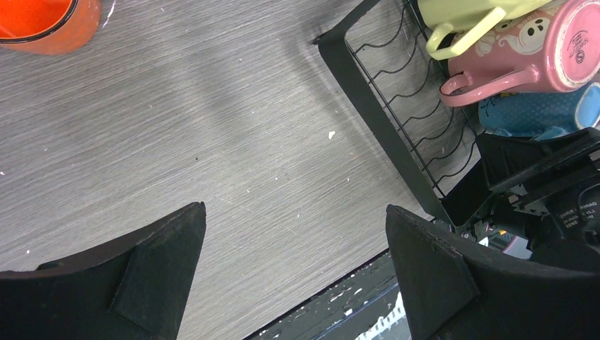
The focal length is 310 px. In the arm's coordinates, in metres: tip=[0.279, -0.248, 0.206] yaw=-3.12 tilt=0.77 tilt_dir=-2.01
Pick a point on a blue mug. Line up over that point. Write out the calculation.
Blue mug: at (540, 116)
Where the gripper would land: (225, 156)
Offset right in the picture ≈ 0.330 m
Offset up in the picture ≈ 0.042 m
Picture right, in the arm's axes = (cos(yaw), sin(yaw)) = (cos(-3.12), sin(-3.12)) = (-1.000, -0.022)
Picture up, in the arm's axes = (-sin(yaw), cos(yaw)) = (0.022, -1.000)
Move = offset right × picture right + offset up × picture up = 0.330 × (-1.000, -0.022) + 0.042 × (0.022, -1.000) = (-0.329, -0.049) m
Goal = tip + move = (0.279, -0.248) + (-0.329, -0.049) = (-0.050, -0.297) m
Distance to move = √((-0.329)² + (-0.049)²) = 0.333 m
Lined up already (within 0.02 m)? 0.333 ≥ 0.02, so no
